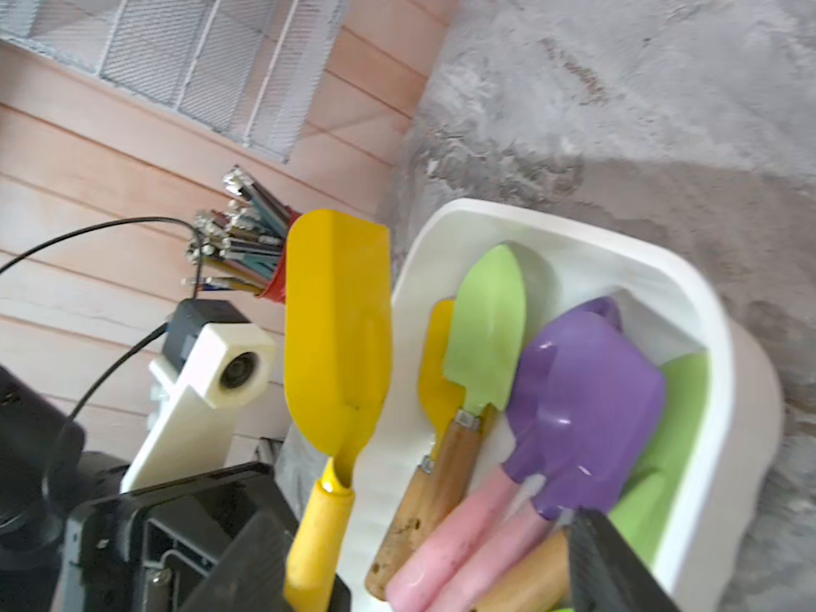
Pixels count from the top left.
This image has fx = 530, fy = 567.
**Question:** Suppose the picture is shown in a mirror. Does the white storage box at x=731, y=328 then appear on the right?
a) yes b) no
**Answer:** b)

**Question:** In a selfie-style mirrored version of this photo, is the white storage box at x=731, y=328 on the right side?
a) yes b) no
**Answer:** b)

